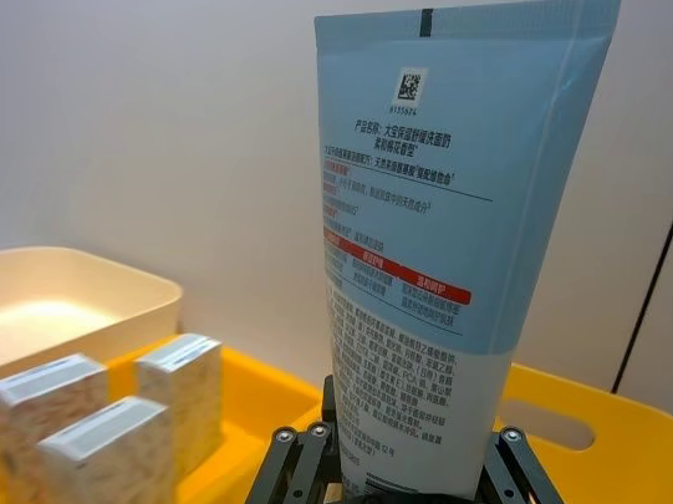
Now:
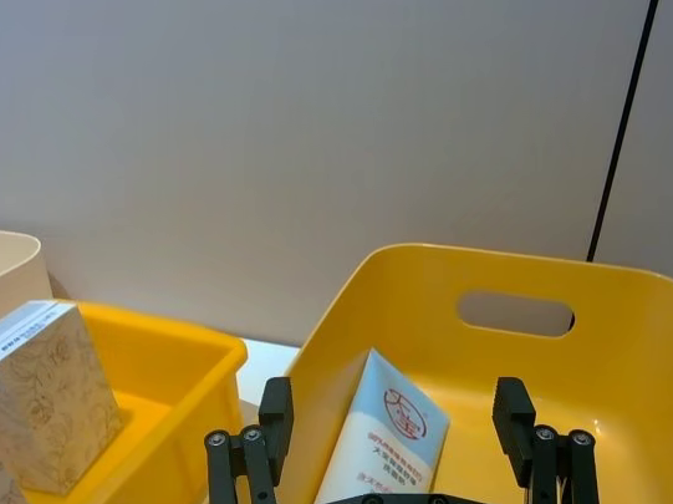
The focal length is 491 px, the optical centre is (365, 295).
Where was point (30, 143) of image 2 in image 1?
[199, 217]
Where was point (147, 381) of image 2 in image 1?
[244, 413]
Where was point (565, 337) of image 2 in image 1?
[584, 452]
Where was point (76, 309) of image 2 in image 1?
[220, 346]
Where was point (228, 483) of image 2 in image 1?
on the gripper
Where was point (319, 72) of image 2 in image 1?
hidden
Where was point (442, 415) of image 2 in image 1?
hidden
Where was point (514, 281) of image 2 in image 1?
[549, 397]
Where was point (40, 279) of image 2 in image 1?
[176, 317]
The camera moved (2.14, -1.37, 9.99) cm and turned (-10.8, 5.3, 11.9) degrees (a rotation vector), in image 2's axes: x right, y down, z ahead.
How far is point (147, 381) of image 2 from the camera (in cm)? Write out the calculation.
In image 1: (244, 413)
Lens distortion: small
Without the rotation = (244, 413) rotated by (10.8, -5.3, -11.9) degrees = (217, 347)
Parallax in x = 217 - 147 = 70 px
Pixels from centre = 217 - 365 = -148 px
Depth = (focal length × move right - pixels from centre × move ahead) / parallax = (491 × 2.14 - (-148) × 9.99) / 70 = (1050.74 - (-1478.52)) / 70 = 2529.26 / 70 = 36.1 cm
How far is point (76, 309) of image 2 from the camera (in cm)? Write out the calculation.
In image 1: (220, 346)
Lens distortion: small
Without the rotation = (220, 346) rotated by (10.8, -5.3, -11.9) degrees = (175, 288)
Parallax in x = 175 - 76 = 99 px
Pixels from centre = 175 - 365 = -190 px
Depth = (focal length × move right - pixels from centre × move ahead) / parallax = (491 × 2.14 - (-190) × 9.99) / 99 = (1050.74 - (-1898.1)) / 99 = 2948.84 / 99 = 29.8 cm
